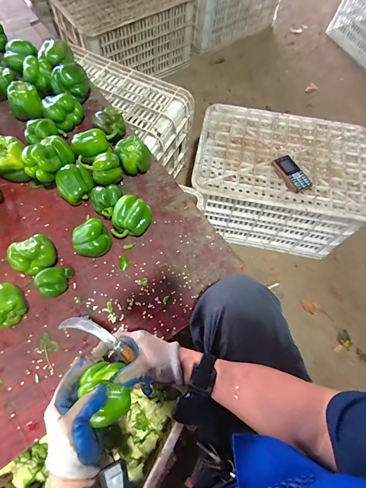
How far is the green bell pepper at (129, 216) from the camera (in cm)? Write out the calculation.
Endpoints: (125, 194), (125, 237)
Actual size ≈ 9.5 cm
Apparent size = 237 − 194 = 43 px
Focal length ≈ 280 px
Distance from the camera = focal length × actual size ÷ apparent size = 280 × 9.5 ÷ 43 = 61.9 cm
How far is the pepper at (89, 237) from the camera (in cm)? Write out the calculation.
Endpoints: (91, 217), (91, 257)
Actual size ≈ 8.6 cm
Apparent size = 257 − 217 = 40 px
Distance from the camera = focal length × actual size ÷ apparent size = 280 × 8.6 ÷ 40 = 60.2 cm
